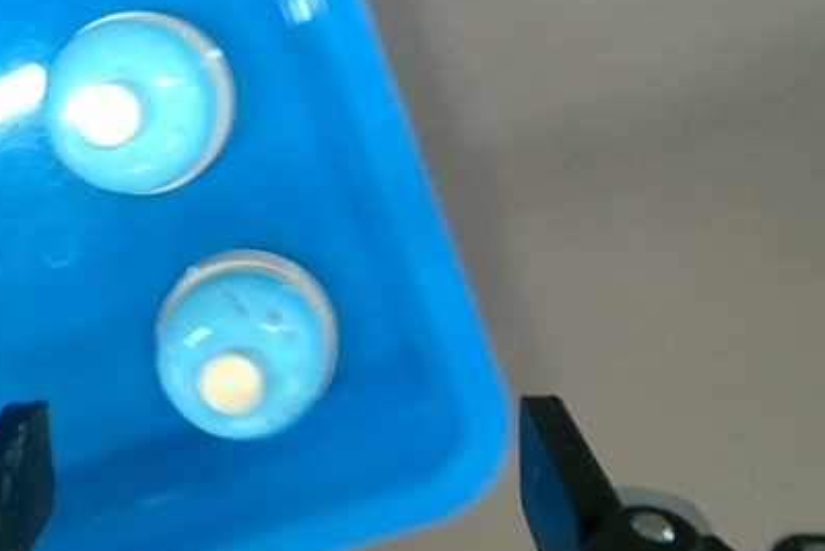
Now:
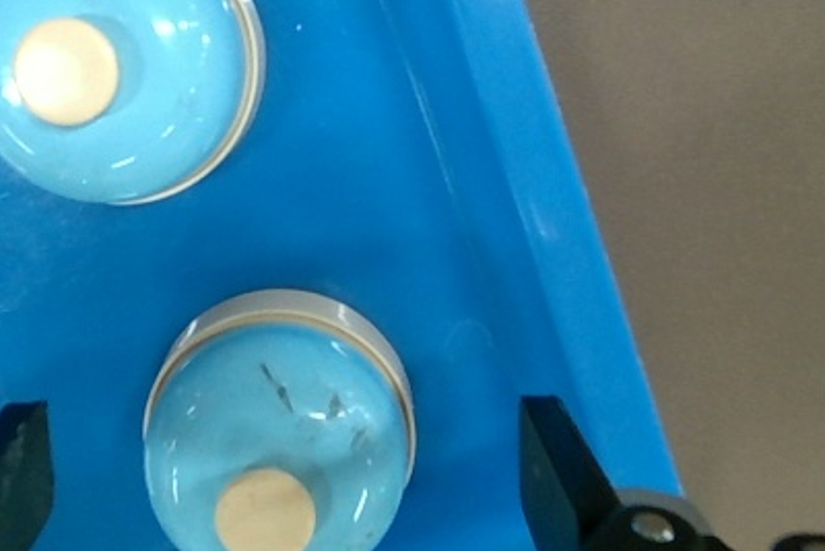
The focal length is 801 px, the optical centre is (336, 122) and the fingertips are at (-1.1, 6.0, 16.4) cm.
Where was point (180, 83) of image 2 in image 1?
[177, 118]
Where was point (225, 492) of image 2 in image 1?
[207, 370]
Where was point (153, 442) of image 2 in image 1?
[162, 346]
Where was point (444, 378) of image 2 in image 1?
[353, 298]
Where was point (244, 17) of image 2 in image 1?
[217, 68]
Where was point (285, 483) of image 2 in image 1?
[243, 365]
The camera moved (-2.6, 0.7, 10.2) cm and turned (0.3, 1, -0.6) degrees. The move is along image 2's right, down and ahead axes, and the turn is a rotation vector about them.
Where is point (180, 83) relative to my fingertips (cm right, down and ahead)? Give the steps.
Same point in image 1: (177, 118)
Lens distortion: small
Without the rotation = (177, 118) rotated by (-0.3, -1, 0.6) degrees = (162, 120)
Shift in y = 120 - 83 = 37 px
Pixels from centre = 120 - 122 = -2 px
Depth = (focal length * move down - pixels from centre * move ahead) / shift = (801 * 0.7 - (-2) * 10.2) / 37 = (560.7 - (-20.4)) / 37 = 581.1 / 37 = 15.7 cm
Right of the camera = (x - centre x) * depth / focal length = (180 - 336) * 15.7 / 801 = -3.1 cm
Down from the camera = (y - centre y) * depth / focal length = (83 - 122) * 15.7 / 801 = -0.8 cm
Offset = (right, down, depth) - fingertips = (-3.1, -0.8, 15.7) - (-1.1, 6.0, 16.4) = (-2.0, -6.8, -0.7) cm
Would the fingertips close on that exact spot? no
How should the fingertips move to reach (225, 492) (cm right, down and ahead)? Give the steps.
Same point in image 1: (207, 370)
Lens distortion: small
Without the rotation = (207, 370) rotated by (-0.3, -1, 0.6) degrees = (190, 374)
Shift in y = 374 - 492 = -118 px
Pixels from centre = 374 - 122 = 252 px
Depth = (focal length * move down - pixels from centre * move ahead) / shift = (801 * 0.7 - 252 * 10.2) / (-118) = (560.7 - 2570.4) / (-118) = -2009.7 / (-118) = 17.0 cm
Right of the camera = (x - centre x) * depth / focal length = (225 - 336) * 17.0 / 801 = -2.4 cm
Down from the camera = (y - centre y) * depth / focal length = (492 - 122) * 17.0 / 801 = 7.9 cm
Offset = (right, down, depth) - fingertips = (-2.4, 7.9, 17.0) - (-1.1, 6.0, 16.4) = (-1.3, 1.9, 0.6) cm
Would the fingertips close on that exact spot? no
